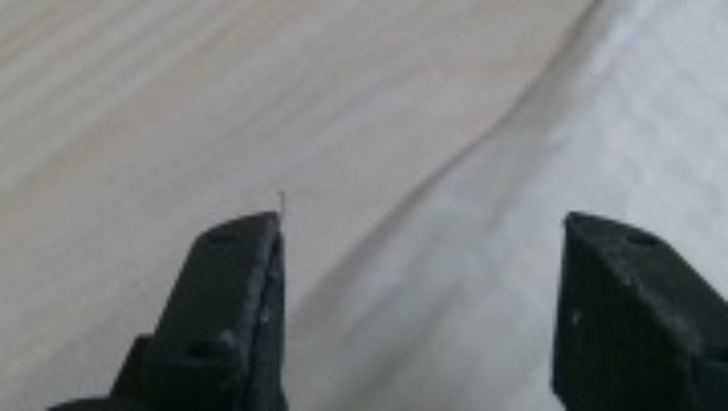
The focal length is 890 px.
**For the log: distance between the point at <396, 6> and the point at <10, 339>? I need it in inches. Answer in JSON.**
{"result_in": 3.9}

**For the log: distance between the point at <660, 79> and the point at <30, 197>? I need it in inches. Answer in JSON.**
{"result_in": 4.9}

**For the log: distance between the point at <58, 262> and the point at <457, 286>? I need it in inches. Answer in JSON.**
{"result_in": 2.7}

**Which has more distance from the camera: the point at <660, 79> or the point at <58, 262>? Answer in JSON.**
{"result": "point at <660, 79>"}

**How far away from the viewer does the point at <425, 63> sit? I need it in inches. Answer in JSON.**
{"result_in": 7.0}

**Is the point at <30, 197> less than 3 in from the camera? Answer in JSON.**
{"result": false}

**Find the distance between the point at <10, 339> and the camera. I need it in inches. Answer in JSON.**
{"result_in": 5.7}

